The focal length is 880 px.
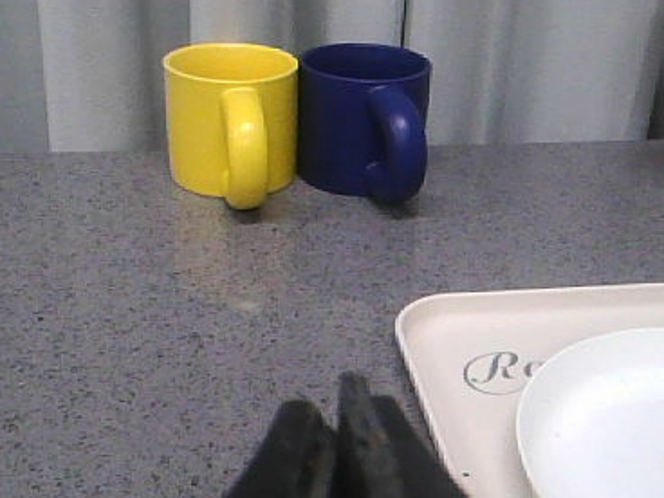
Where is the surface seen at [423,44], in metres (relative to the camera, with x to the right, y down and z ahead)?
(0.065, -0.146, 0.634)

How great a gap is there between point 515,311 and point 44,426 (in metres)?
0.239

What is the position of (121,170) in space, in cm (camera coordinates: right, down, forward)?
(-14.7, -5.5, 62.0)

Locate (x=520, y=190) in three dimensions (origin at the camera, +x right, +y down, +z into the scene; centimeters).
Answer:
(13.0, -4.0, 60.9)

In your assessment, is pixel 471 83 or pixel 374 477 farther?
pixel 471 83

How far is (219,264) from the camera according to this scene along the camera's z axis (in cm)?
50.5

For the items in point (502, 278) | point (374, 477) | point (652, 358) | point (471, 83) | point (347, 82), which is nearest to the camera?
point (374, 477)

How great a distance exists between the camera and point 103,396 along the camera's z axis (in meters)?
0.395

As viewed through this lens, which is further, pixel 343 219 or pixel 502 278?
pixel 343 219

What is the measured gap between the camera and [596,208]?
588 mm

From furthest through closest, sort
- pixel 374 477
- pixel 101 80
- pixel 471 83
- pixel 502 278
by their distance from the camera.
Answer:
pixel 471 83 > pixel 101 80 > pixel 502 278 > pixel 374 477

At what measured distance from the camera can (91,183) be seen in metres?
0.600

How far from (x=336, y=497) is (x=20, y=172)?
21.67 inches

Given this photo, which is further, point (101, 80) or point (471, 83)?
point (471, 83)

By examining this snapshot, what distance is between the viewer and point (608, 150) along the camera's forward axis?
26.81 inches

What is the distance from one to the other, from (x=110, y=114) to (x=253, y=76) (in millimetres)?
112

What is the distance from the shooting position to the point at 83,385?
1.316 feet

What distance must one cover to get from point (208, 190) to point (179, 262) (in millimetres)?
92

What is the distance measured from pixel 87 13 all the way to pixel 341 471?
55.5cm

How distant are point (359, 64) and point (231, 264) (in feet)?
0.664

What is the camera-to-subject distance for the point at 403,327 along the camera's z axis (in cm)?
43.6

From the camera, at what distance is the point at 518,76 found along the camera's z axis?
67.6 cm

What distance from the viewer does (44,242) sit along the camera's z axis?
1.716ft
